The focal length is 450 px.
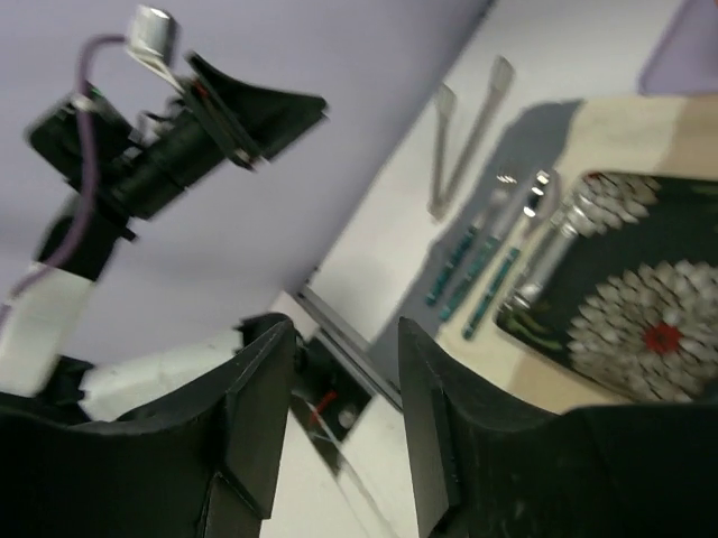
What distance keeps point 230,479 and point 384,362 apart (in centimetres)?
50.3

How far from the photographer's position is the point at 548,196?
485 millimetres

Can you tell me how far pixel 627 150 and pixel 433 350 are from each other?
0.45m

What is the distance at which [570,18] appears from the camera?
2.084 ft

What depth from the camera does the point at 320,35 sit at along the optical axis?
763 mm

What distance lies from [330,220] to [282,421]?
767mm

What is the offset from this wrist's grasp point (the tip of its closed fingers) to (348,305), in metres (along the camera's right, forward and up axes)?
(-0.015, 0.540, -0.032)

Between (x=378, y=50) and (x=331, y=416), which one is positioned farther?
(x=378, y=50)

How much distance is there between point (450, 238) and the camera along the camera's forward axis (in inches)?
22.94

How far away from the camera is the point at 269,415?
0.10m

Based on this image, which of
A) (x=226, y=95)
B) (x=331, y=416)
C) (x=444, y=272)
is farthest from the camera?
(x=331, y=416)

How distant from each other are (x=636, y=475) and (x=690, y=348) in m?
0.37

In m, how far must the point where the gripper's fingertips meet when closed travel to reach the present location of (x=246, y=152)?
0.28

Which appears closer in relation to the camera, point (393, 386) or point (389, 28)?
point (393, 386)

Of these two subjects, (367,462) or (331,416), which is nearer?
(367,462)

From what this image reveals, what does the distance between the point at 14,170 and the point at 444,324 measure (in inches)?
24.26

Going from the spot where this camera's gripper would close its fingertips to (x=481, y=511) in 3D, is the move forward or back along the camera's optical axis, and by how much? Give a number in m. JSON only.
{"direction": "back", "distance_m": 0.094}

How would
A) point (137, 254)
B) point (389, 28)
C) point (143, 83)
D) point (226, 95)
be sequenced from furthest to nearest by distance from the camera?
1. point (389, 28)
2. point (137, 254)
3. point (143, 83)
4. point (226, 95)

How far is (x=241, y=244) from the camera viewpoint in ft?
2.65

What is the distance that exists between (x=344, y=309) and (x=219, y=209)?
0.29m

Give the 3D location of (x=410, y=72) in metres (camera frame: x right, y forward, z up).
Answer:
(0.094, 0.854, 0.387)

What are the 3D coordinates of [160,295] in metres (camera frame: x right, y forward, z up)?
(-0.350, 0.771, -0.040)

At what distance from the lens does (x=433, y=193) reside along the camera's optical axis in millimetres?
666

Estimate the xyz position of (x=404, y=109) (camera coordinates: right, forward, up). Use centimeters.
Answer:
(8.5, 87.2, 32.1)

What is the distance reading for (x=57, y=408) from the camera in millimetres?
499

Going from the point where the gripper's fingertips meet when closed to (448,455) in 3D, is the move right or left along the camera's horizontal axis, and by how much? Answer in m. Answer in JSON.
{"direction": "right", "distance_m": 0.017}

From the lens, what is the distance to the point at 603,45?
0.56 metres
